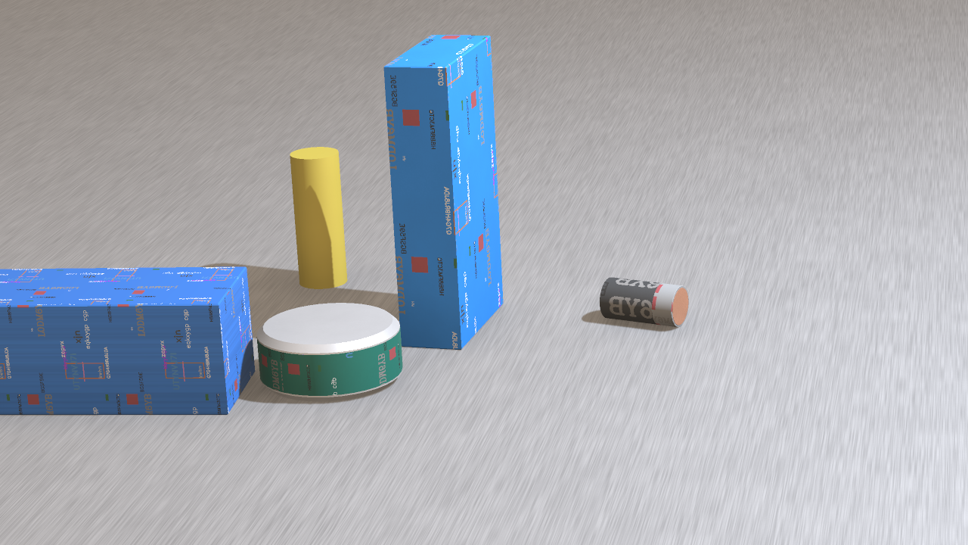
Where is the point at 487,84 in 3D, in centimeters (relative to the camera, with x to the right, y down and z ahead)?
(0.2, -11.7, 145.8)

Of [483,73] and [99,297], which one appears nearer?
[99,297]

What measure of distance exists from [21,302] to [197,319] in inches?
4.14

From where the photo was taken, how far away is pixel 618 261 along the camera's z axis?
1590 mm

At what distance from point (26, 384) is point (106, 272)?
3.39 inches

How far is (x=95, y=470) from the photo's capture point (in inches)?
49.97

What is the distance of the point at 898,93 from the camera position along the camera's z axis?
2021mm

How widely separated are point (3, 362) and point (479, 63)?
34.2 centimetres

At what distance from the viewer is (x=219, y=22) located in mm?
2481

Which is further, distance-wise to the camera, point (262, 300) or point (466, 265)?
point (262, 300)

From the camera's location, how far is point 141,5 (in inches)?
102.23

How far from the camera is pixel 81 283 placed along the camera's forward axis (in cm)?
137.2

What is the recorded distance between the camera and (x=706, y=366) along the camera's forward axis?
4.530 feet

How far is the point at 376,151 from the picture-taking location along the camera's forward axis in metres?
1.91

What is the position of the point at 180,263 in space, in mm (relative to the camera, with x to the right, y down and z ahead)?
(-213, -7, 1637)

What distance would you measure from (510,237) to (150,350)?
0.39 m

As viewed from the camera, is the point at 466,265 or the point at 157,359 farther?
the point at 466,265
